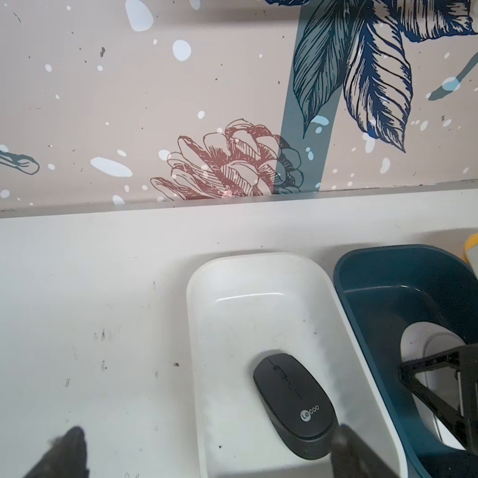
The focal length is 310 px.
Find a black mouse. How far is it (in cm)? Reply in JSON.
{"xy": [301, 412], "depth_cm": 28.8}
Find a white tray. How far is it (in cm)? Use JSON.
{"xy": [265, 306], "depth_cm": 39.3}
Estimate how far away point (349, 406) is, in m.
0.30
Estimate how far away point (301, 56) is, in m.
0.42
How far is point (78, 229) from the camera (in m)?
0.49
